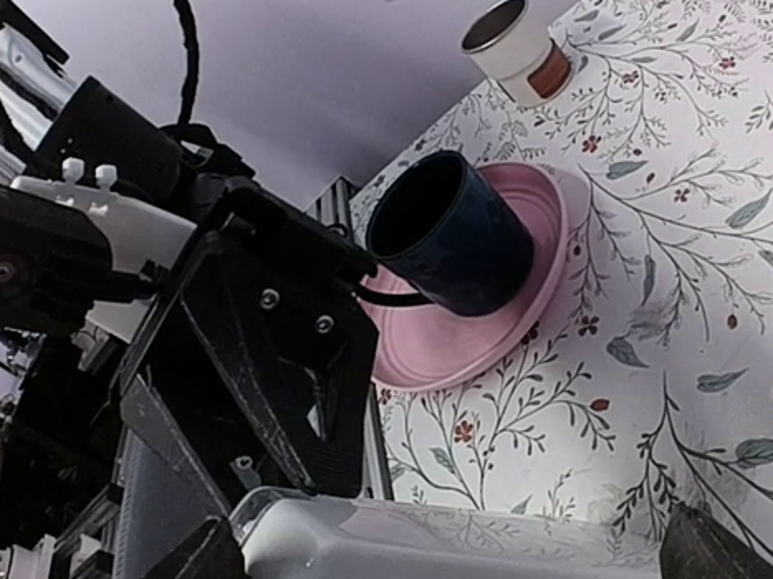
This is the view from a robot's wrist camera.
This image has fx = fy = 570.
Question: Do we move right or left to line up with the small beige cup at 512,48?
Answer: right

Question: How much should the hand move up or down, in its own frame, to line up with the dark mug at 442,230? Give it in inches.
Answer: down: 1.5 inches

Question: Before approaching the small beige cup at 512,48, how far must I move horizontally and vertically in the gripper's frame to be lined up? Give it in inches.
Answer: right: 2.1 inches; up: 2.2 inches

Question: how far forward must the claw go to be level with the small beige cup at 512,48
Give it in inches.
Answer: about 16.9 inches

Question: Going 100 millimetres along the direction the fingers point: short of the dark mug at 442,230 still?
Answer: yes

